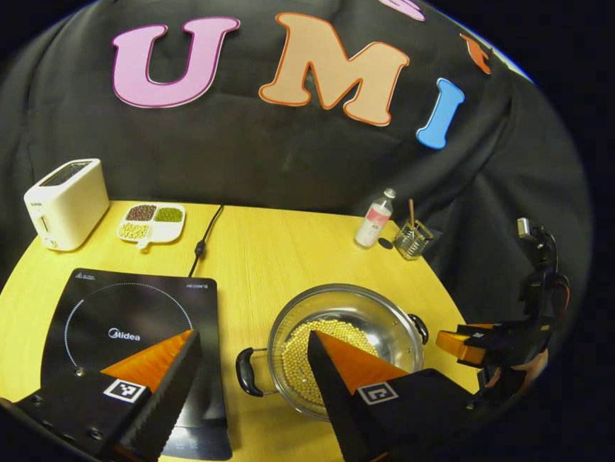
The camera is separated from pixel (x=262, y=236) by 0.530 meters.
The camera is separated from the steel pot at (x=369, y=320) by 0.352 meters.
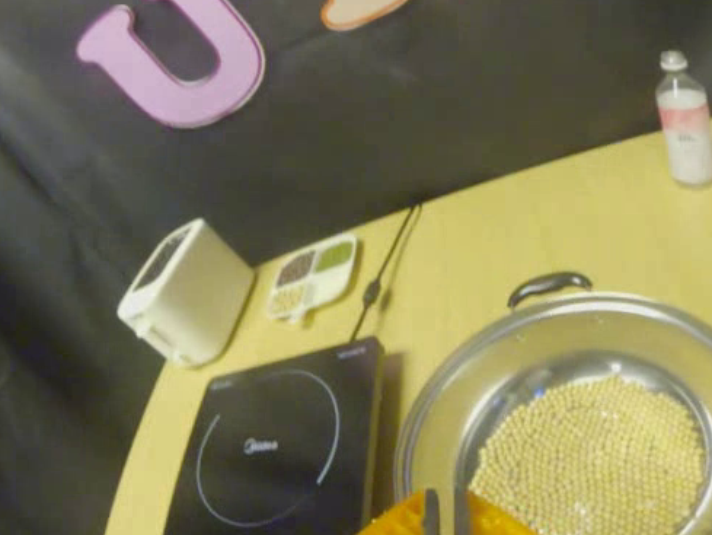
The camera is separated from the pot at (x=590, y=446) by 0.311 meters.
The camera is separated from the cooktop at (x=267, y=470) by 0.405 meters.
